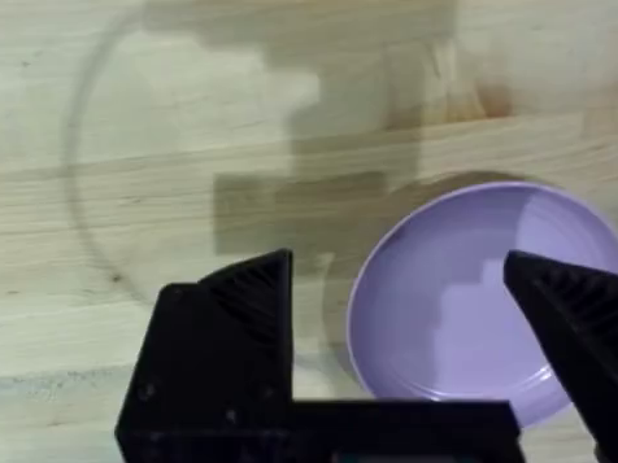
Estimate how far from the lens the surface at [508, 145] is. It's roughly 0.279m from the lens.
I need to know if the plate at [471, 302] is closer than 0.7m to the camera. Yes.
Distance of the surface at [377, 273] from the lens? I'd say 0.289m.
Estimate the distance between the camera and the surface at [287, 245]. About 0.291m from the camera.
